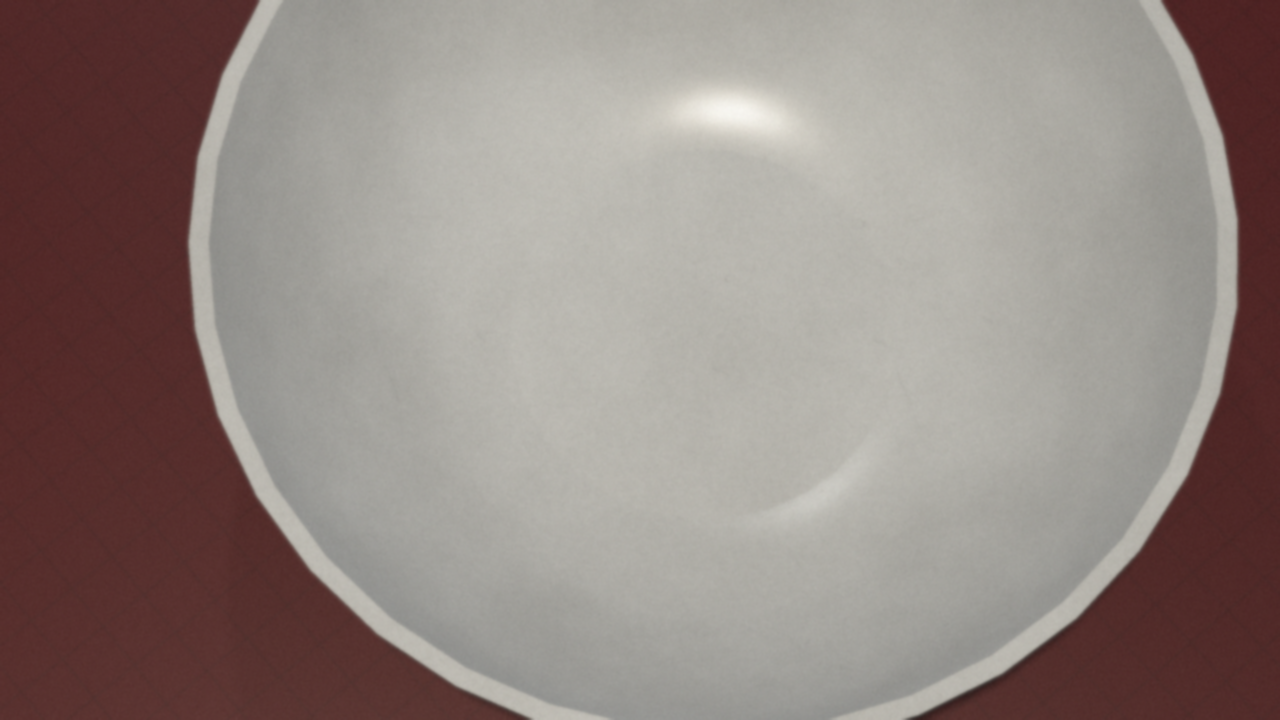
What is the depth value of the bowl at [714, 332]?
Roughly 539 millimeters.
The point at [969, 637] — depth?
It's roughly 489 millimeters from the lens.
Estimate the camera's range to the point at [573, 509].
Depth: 529 millimeters.
